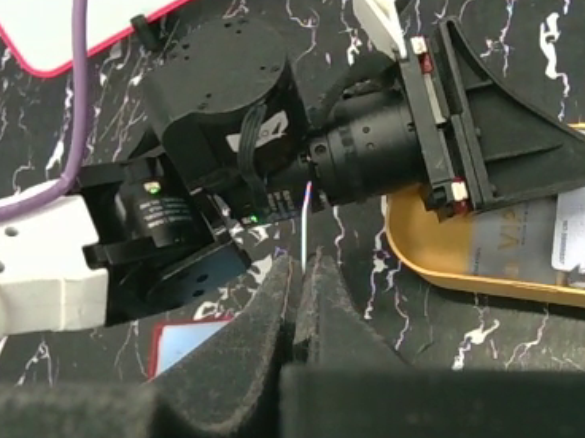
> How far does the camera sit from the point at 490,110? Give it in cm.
I'd estimate 34.9 centimetres.
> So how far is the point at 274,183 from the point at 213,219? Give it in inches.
Close to 1.4 inches.
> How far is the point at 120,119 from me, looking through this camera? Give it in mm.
The point at 120,119 sits about 612 millimetres away.
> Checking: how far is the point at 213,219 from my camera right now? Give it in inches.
It's about 14.1 inches away.
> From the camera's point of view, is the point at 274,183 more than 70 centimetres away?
Nope
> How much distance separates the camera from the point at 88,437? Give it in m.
About 0.033 metres from the camera.
